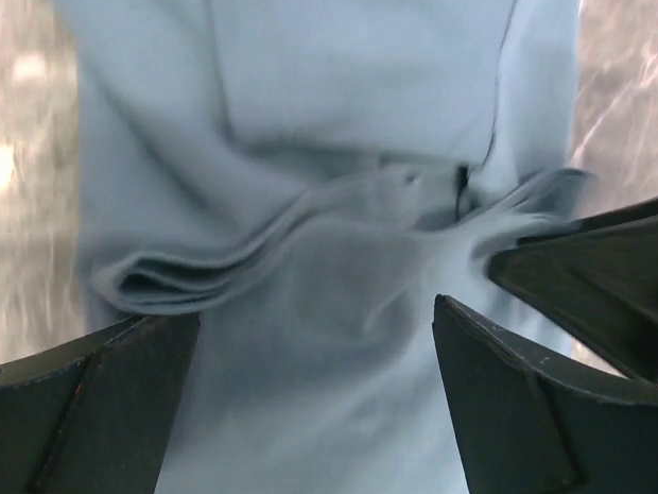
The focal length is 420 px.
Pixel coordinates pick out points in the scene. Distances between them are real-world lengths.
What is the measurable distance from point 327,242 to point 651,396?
5.20 inches

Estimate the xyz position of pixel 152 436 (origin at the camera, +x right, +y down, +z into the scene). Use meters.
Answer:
(-0.048, 0.051, 0.111)

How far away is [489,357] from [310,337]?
0.10m

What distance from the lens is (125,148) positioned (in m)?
0.14

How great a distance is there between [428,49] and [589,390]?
0.17 m

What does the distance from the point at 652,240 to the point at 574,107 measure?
0.15m

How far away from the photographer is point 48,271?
0.445 ft

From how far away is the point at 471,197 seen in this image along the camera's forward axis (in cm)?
21.4

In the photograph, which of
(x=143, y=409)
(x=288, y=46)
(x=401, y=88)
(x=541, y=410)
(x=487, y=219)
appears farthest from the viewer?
(x=487, y=219)

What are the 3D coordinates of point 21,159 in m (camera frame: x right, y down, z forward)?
(-0.095, -0.027, 0.128)

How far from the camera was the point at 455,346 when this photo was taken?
0.394 ft

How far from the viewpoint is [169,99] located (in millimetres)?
141

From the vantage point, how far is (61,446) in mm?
74

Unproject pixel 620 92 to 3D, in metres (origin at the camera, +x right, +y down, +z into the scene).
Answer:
(0.208, -0.110, 0.293)

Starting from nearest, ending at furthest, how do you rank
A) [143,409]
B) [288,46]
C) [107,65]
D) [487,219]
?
[143,409] → [107,65] → [288,46] → [487,219]

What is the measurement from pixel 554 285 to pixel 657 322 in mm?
37

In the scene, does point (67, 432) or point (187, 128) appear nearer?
point (67, 432)

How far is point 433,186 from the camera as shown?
0.20 m

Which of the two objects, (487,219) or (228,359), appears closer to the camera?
(228,359)

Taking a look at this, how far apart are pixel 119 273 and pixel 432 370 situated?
0.15 metres

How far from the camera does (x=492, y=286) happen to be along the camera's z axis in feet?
0.75

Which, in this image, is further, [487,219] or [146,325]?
[487,219]

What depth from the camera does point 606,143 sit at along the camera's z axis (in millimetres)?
293
